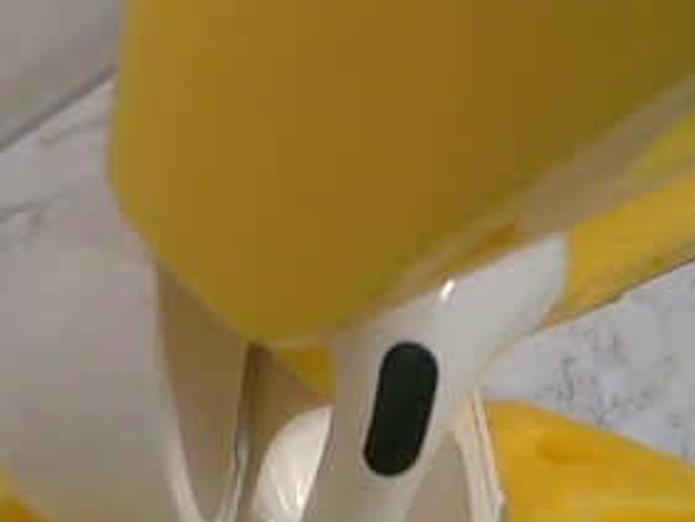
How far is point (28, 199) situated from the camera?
2.057 ft

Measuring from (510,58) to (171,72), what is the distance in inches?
0.74

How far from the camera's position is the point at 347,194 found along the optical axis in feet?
0.15

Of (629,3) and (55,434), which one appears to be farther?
(55,434)

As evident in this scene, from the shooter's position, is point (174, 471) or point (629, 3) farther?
point (174, 471)

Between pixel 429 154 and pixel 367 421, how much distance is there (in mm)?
23

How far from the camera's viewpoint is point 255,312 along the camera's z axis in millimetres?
52

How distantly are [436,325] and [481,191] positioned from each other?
0.061 feet

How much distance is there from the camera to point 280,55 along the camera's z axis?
0.04 meters

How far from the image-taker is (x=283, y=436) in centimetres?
7.2

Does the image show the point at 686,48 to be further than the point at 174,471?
No

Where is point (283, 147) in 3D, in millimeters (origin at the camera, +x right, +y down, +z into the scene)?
(-3, -6, 46)

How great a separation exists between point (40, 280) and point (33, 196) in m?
0.60

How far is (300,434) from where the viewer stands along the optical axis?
0.240 ft

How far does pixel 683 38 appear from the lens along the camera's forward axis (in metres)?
0.03

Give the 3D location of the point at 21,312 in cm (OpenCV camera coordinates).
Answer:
(-1.9, 0.3, 5.6)

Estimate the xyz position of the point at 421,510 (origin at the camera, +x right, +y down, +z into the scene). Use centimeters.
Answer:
(0.5, 1.7, 6.7)

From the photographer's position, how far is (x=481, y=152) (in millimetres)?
40

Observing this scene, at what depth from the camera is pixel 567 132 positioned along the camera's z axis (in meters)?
0.04

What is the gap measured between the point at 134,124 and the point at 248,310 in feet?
0.04
